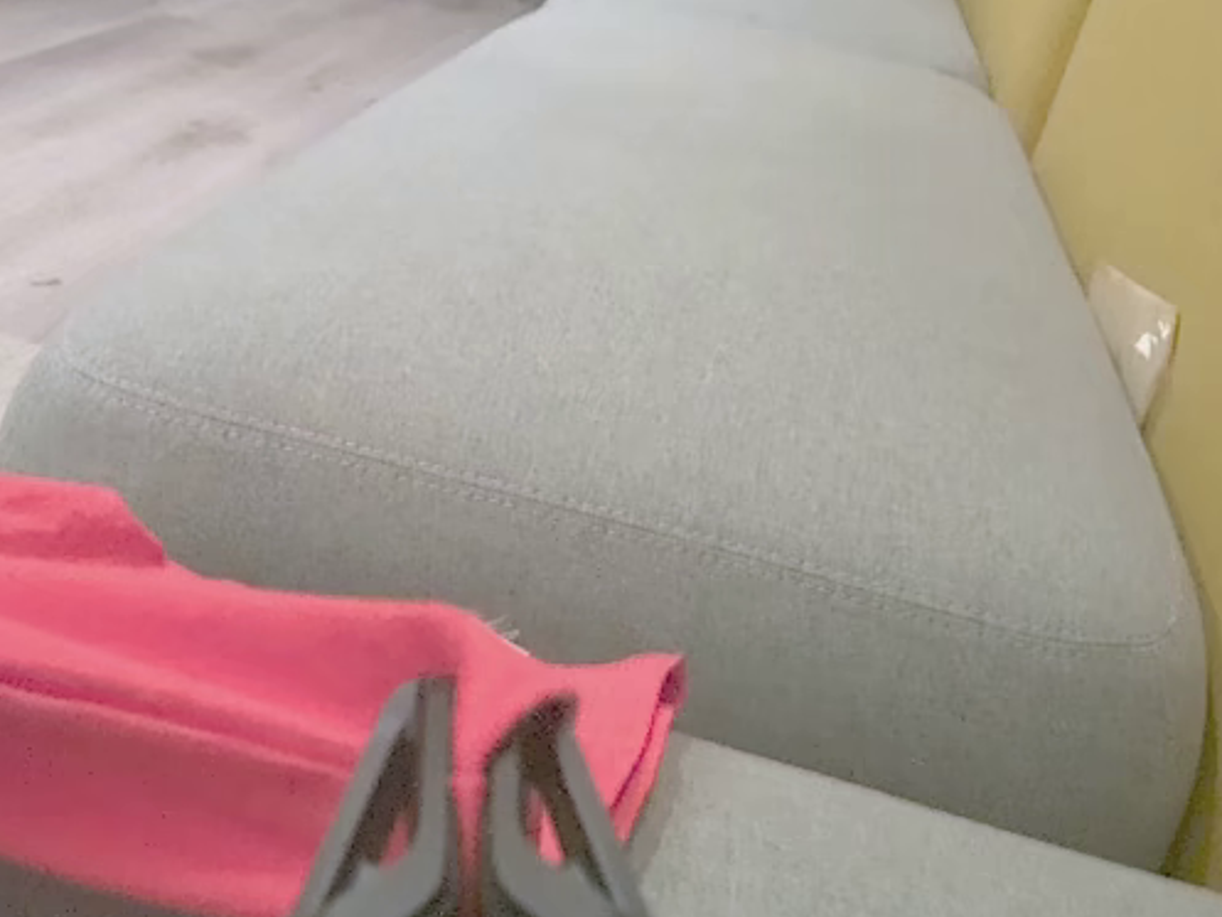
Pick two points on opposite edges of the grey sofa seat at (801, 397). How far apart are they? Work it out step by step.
Physical size ~ 49.8 cm
Opposite edges: (225, 208), (1169, 519)
Size in pixels = sqrt((1169 - 225)**2 + (519 - 208)**2) = 994 px
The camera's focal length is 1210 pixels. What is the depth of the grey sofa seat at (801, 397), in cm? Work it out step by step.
Distance = focal length * physical size / size in pixels = 1210 * 49.8 / 994 = 60.6 cm
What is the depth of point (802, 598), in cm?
48.6
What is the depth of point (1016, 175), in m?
0.992
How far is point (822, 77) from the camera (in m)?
1.109
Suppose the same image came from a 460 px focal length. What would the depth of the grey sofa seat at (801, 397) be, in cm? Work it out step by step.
Distance = focal length * physical size / size in pixels = 460 * 49.8 / 994 = 23.0 cm
